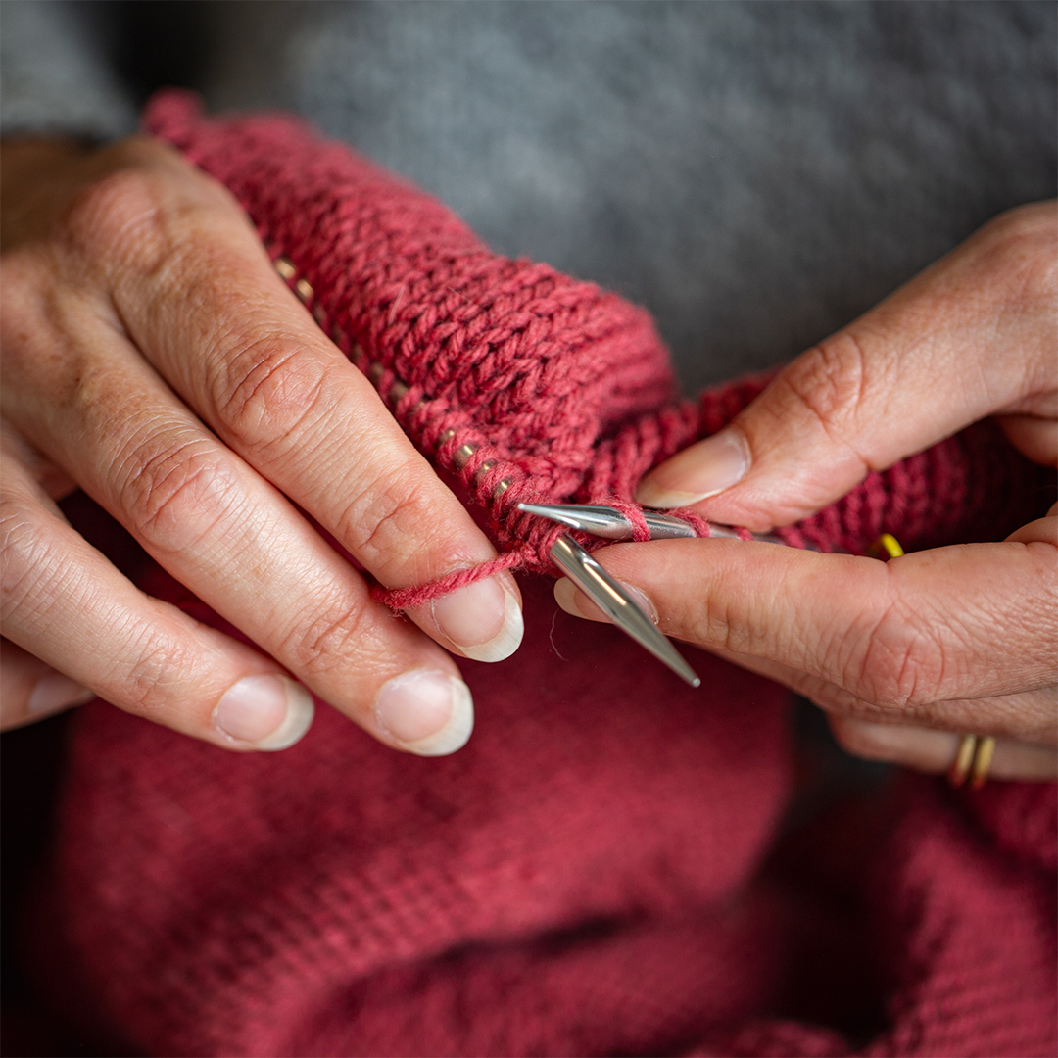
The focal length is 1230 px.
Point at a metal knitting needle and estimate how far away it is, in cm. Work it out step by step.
Position in the image: (622, 525)
Opposite edges: (518, 507), (781, 542)
Span in pixels = sqrt((781 - 518)^2 + (542 - 507)^2) = 265 px
Real span: about 4.5 cm
Depth = focal length * real span / span in pixels = 1230 * 4.5 / 265 = 20.9 cm
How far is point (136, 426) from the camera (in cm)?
22.0
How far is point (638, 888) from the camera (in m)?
0.288
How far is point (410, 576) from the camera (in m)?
0.209
